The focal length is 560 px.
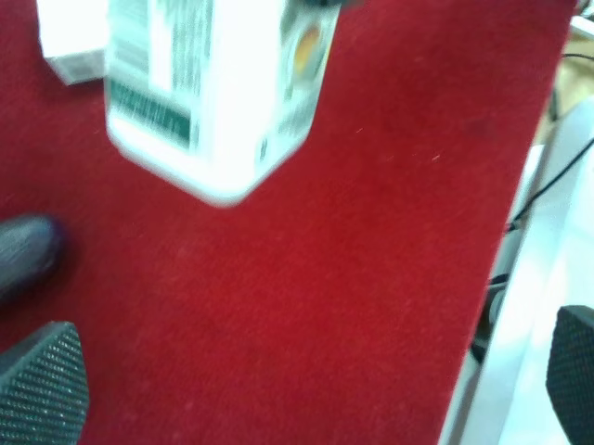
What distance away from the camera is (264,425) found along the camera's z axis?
346mm

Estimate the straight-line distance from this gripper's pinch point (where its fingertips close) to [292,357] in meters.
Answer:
0.241

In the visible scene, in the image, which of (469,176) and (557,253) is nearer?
(469,176)

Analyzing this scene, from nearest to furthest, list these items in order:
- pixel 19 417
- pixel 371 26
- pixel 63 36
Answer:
pixel 19 417
pixel 63 36
pixel 371 26

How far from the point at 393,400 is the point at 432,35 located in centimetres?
25.0

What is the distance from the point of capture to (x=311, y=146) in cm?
38.3

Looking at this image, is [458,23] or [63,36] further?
[458,23]

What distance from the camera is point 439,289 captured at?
365 mm

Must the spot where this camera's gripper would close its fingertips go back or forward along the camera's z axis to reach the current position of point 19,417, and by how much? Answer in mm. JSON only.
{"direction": "back", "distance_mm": 25}

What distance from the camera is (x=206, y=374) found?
35.1cm

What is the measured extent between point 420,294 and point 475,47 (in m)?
0.180

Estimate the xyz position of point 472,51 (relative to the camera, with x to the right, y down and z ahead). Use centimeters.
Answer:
(12.2, -12.2, 40.2)

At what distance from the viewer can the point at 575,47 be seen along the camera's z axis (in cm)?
125.9

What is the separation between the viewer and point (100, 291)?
36.0 centimetres

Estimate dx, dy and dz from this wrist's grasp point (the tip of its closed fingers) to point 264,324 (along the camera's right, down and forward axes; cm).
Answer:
(-2.6, 3.6, 23.8)

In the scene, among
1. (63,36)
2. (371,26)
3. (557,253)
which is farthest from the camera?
(557,253)

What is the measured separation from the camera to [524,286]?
575 millimetres

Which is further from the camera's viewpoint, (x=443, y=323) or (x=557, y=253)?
(x=557, y=253)

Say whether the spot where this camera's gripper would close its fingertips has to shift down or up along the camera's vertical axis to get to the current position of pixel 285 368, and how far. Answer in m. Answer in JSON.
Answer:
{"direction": "down", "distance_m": 0.062}

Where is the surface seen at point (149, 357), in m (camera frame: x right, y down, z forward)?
(-0.093, 0.083, 0.352)

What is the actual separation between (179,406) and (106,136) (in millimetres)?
182

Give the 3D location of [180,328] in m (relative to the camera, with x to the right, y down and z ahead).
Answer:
(-0.075, 0.066, 0.356)

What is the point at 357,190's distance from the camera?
0.378 metres

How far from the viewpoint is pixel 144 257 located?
1.197 ft

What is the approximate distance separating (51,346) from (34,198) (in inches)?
11.73

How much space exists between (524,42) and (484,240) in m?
0.148

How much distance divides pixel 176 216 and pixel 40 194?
9.0 centimetres
